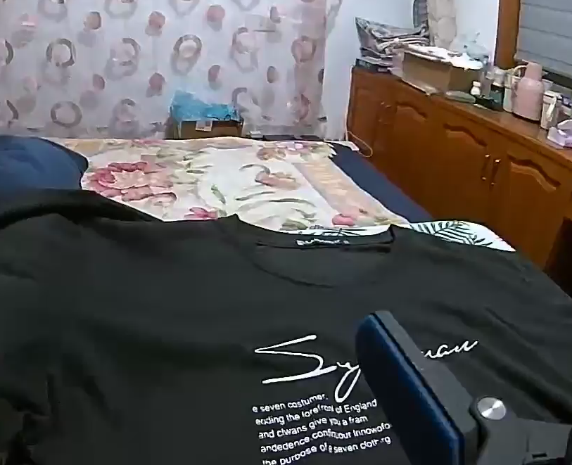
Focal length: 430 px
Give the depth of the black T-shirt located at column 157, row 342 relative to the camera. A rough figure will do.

The black T-shirt located at column 157, row 342 sits about 0.3 m away.

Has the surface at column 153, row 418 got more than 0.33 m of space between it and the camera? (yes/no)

no

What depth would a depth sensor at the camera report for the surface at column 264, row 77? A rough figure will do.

Depth: 2.1 m.

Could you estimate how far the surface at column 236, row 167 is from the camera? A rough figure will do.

Somewhere near 1.3 m.

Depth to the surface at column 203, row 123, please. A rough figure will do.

1.9 m, roughly.

